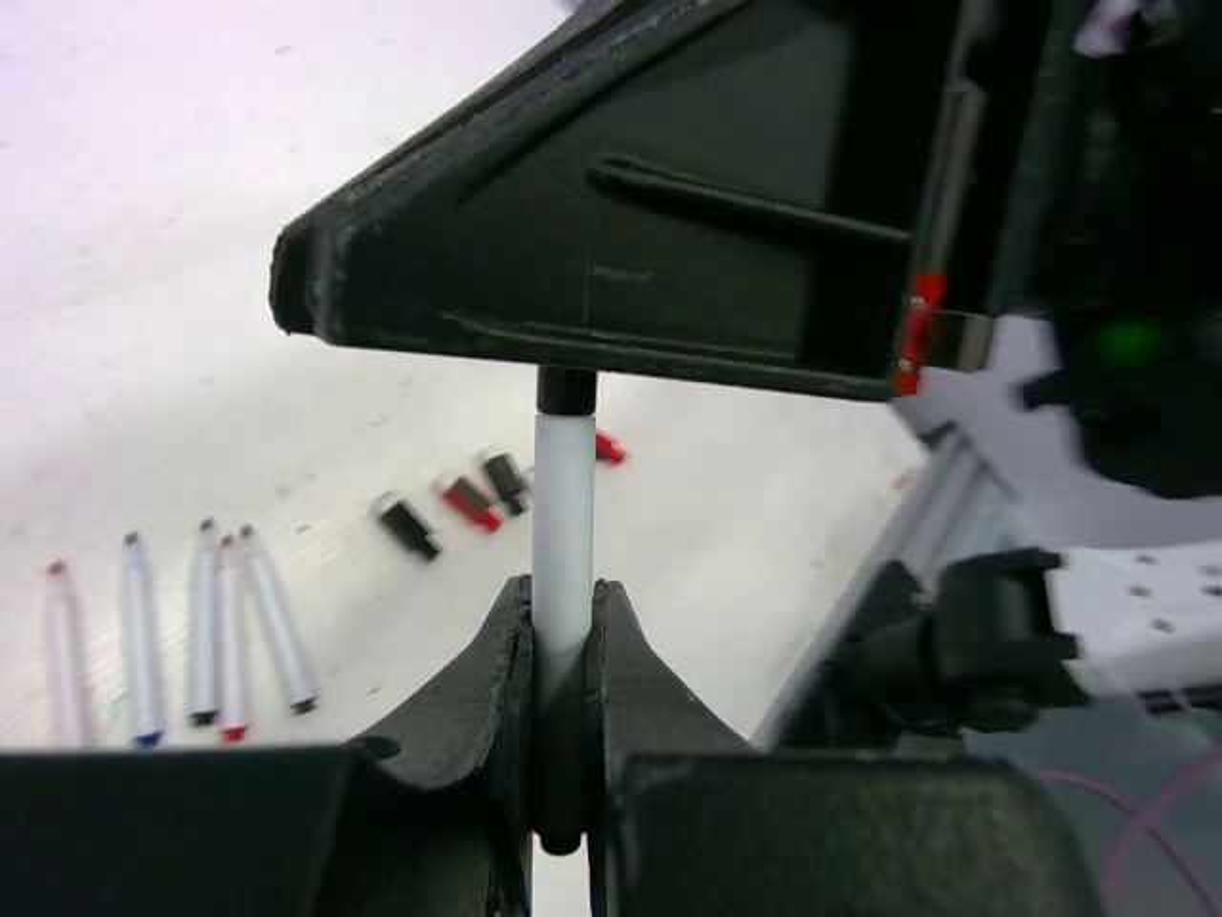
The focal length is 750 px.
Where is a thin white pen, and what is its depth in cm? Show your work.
Pixel: (201, 663)
Endpoints: (204, 522), (204, 725)
Size in pixels = 725 - 522 = 203 px
Real size ≈ 8.6 cm
Depth = focal length · real size / size in pixels = 750 · 8.6 / 203 = 31.8 cm
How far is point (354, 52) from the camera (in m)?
0.49
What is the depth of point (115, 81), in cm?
39.4
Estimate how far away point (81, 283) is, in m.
0.34
